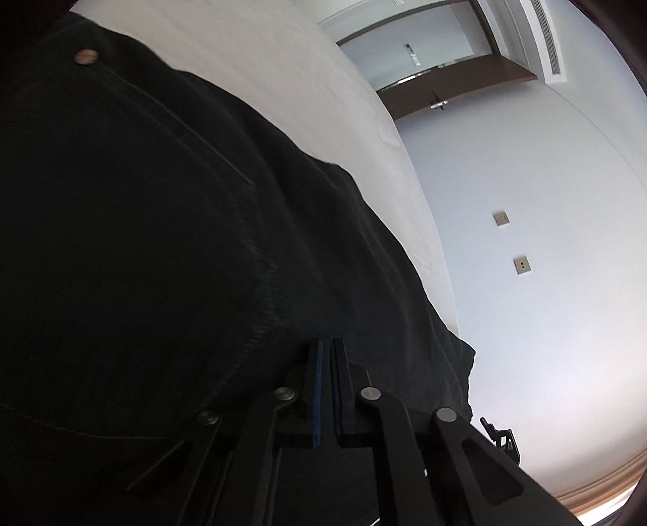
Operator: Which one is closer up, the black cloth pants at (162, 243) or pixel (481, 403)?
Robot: the black cloth pants at (162, 243)
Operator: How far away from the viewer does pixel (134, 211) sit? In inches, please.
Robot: about 2.9 inches
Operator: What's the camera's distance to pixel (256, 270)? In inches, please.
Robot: about 4.6 inches
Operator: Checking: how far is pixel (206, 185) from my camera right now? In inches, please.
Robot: about 4.0 inches
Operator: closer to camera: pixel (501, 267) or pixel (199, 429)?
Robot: pixel (199, 429)
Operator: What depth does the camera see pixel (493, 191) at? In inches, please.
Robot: about 49.6 inches
